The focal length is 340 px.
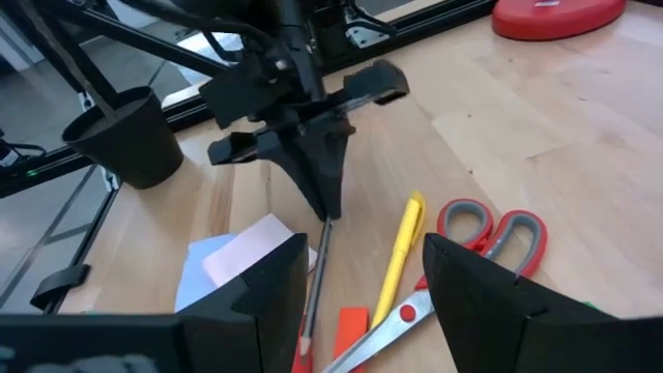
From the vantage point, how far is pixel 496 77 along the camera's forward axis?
1.266 feet

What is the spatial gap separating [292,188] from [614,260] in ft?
0.881

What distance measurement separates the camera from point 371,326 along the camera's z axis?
8.81 inches

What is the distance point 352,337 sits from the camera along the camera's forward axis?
0.714 feet

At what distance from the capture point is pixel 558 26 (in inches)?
15.55

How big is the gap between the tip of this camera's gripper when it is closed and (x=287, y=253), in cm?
3.1

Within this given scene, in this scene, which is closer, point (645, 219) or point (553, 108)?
point (645, 219)

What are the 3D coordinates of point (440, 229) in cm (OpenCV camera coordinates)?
(8.0, 3.1, 25.1)

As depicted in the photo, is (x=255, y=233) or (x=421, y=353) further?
(x=255, y=233)

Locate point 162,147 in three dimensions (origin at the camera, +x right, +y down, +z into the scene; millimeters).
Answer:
(-220, -52, 429)

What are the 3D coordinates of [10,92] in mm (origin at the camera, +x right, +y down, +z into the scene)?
(-4142, -1225, 4274)

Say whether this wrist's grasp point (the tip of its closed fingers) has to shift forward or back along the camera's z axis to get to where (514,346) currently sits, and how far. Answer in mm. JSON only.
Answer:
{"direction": "back", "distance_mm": 48}

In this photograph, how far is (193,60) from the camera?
0.486 m

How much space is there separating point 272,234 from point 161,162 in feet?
0.759

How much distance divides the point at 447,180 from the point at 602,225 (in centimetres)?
11.3

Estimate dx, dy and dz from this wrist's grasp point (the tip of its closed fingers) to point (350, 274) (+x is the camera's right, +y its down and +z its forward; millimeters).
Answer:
(3, 48, 150)

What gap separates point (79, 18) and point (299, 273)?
51.7cm

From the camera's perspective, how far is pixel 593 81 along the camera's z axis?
331mm

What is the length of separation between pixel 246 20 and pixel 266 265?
8.51 inches

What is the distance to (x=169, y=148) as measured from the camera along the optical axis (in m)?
0.441

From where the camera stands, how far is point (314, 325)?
0.237 m

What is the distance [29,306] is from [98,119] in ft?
0.773

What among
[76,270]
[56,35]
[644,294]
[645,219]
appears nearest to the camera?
[644,294]

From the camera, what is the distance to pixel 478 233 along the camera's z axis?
0.240 meters

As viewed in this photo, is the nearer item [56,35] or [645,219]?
[645,219]

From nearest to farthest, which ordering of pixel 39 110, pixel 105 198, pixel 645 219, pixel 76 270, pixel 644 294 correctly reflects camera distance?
pixel 644 294 → pixel 645 219 → pixel 76 270 → pixel 105 198 → pixel 39 110

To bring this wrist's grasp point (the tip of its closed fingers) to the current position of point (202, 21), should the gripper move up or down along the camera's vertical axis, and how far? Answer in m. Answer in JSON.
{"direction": "up", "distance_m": 0.118}
